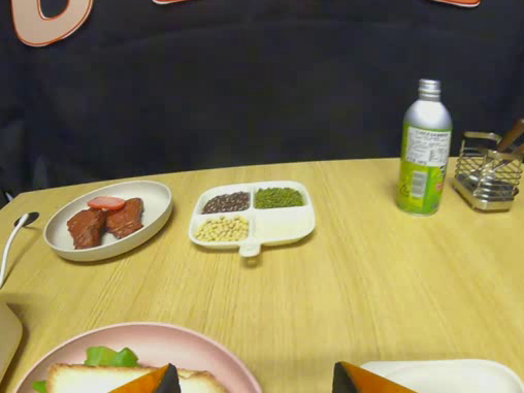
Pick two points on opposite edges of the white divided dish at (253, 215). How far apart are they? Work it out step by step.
Physical span ≈ 17.3 cm
Opposite edges: (188, 226), (315, 212)
Span in the image = √((315 - 188)² + (226 - 212)²) = 128 px
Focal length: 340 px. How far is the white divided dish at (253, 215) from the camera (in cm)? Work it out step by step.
Distance = focal length · physical span / span in the image = 340 · 17.3 / 128 = 46.0 cm
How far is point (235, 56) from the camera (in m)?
0.587
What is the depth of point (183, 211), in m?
0.517
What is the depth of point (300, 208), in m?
0.459
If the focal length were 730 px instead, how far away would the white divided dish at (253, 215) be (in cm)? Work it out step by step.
Distance = focal length · physical span / span in the image = 730 · 17.3 / 128 = 98.7 cm
